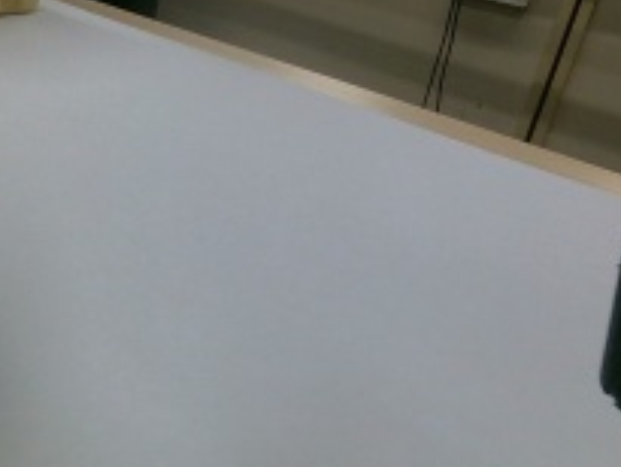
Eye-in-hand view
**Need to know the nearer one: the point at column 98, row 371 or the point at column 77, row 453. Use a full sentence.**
Between the point at column 98, row 371 and the point at column 77, row 453, the one that comes first in depth is the point at column 77, row 453.

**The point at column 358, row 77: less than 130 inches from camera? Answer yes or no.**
yes

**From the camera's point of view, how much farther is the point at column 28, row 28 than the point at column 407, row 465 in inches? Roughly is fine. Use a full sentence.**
Seen from the camera, the point at column 28, row 28 lies further off than the point at column 407, row 465 by about 12 inches.

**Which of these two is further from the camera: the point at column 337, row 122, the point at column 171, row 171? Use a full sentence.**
In this photo, of the point at column 337, row 122 and the point at column 171, row 171, the more distant one is the point at column 337, row 122.

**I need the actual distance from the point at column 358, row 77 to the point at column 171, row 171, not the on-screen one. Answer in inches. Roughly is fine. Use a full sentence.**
The direct distance between the point at column 358, row 77 and the point at column 171, row 171 works out to 52 inches.

